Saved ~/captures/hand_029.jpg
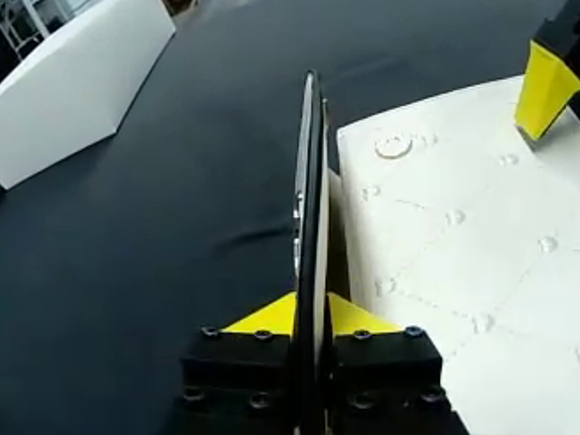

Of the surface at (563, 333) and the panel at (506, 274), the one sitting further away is the panel at (506, 274).
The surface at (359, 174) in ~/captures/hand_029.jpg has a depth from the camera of 18 cm.
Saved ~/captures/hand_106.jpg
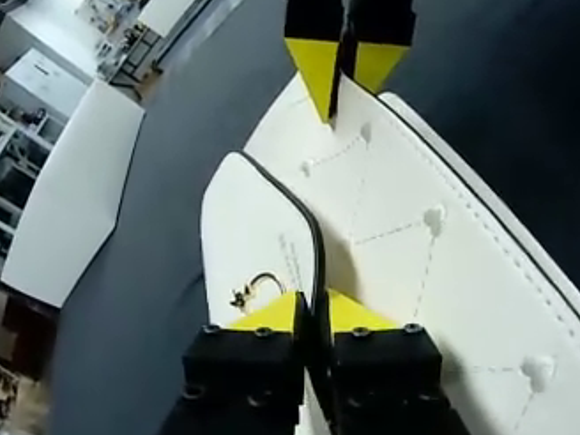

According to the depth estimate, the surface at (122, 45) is 471 cm from the camera.
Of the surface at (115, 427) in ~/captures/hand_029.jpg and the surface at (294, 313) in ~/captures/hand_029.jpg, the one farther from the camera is the surface at (115, 427) in ~/captures/hand_029.jpg.
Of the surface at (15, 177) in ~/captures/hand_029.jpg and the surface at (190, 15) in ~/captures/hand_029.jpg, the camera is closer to the surface at (15, 177) in ~/captures/hand_029.jpg.
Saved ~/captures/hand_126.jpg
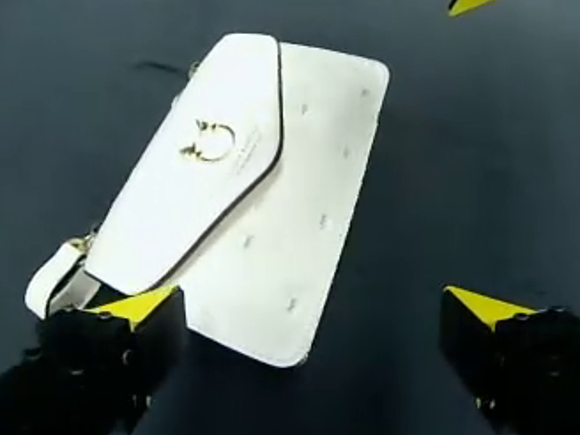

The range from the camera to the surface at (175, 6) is 34 cm.
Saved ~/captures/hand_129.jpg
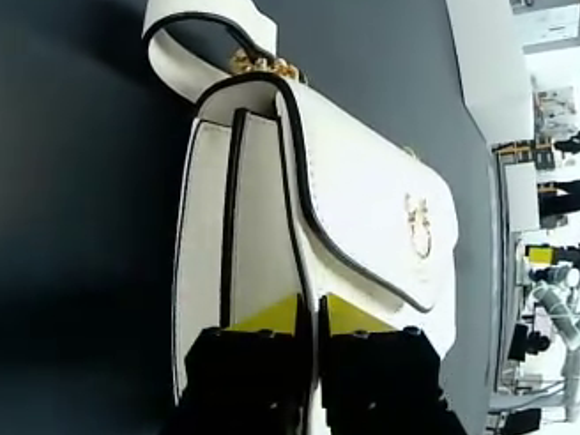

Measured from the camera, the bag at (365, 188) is 14 cm away.
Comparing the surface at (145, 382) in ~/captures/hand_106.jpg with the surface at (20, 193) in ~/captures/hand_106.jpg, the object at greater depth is the surface at (20, 193) in ~/captures/hand_106.jpg.
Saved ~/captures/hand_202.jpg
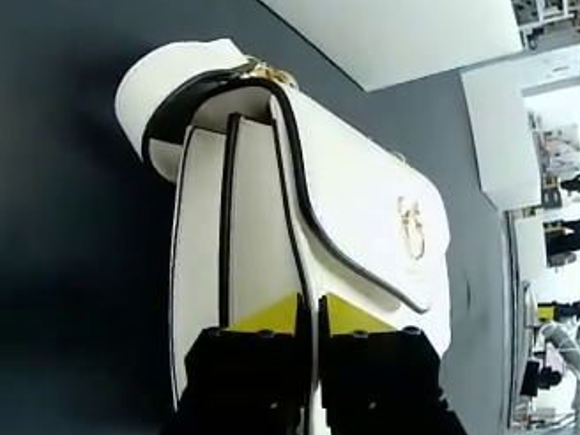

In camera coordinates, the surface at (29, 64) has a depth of 10 cm.
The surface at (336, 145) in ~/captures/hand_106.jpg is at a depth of 15 cm.
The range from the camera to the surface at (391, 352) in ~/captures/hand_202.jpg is 8 cm.
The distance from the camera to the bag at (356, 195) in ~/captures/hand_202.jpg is 13 cm.
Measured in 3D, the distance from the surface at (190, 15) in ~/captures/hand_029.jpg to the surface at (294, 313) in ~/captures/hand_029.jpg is 88 cm.
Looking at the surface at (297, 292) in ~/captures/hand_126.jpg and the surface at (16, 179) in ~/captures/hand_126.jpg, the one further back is the surface at (16, 179) in ~/captures/hand_126.jpg.
